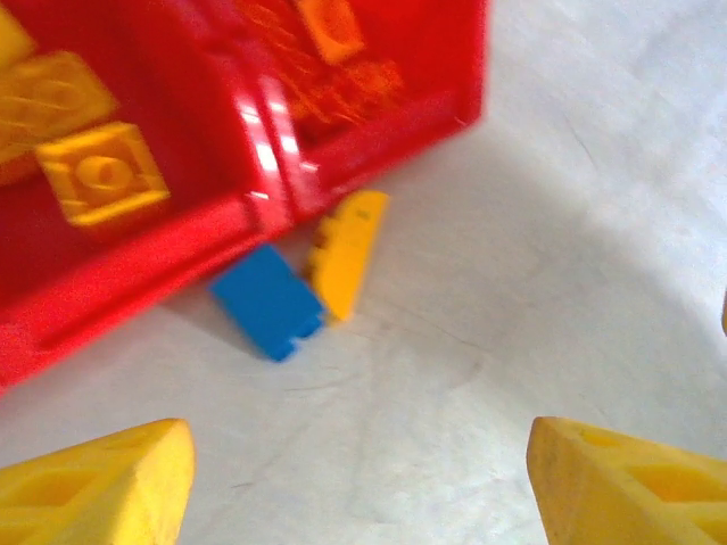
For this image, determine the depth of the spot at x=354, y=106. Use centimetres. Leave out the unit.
22

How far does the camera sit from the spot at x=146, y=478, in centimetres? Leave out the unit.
7

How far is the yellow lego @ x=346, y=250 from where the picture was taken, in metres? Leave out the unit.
0.20

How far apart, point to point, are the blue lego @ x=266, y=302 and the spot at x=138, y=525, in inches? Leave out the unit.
5

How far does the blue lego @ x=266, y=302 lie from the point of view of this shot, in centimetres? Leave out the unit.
18

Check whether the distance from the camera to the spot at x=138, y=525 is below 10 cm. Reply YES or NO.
YES

